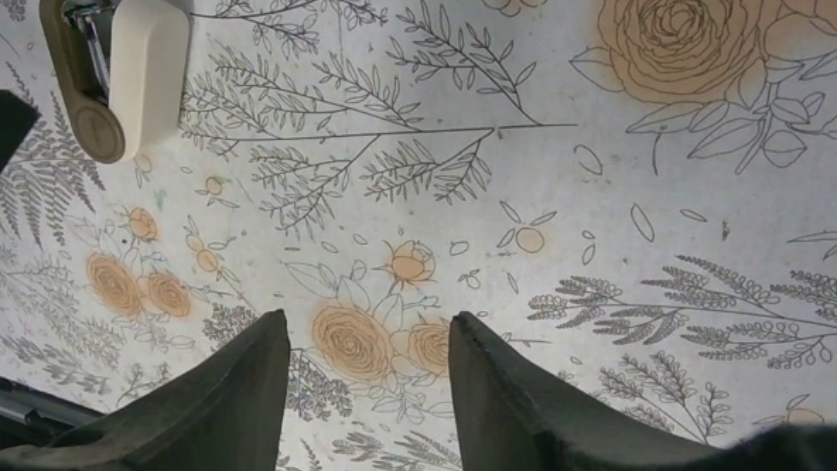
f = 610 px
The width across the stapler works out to 4.7 centimetres.
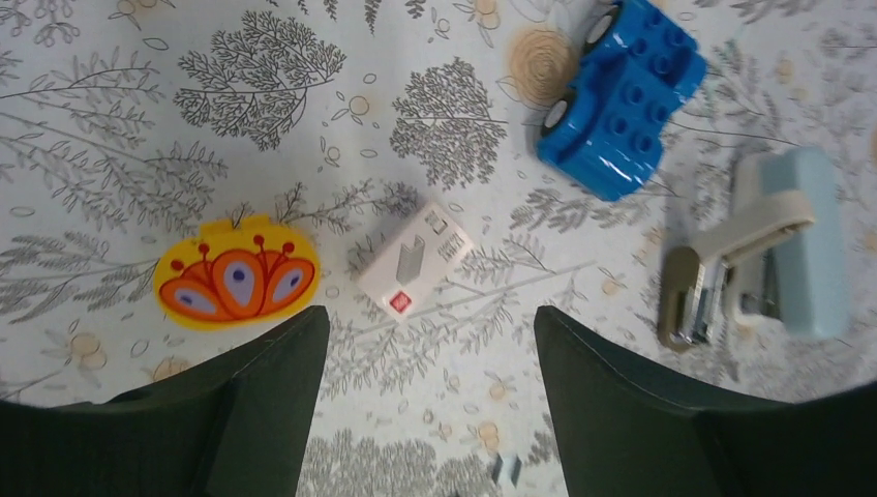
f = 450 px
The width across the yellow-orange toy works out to 4.4 centimetres.
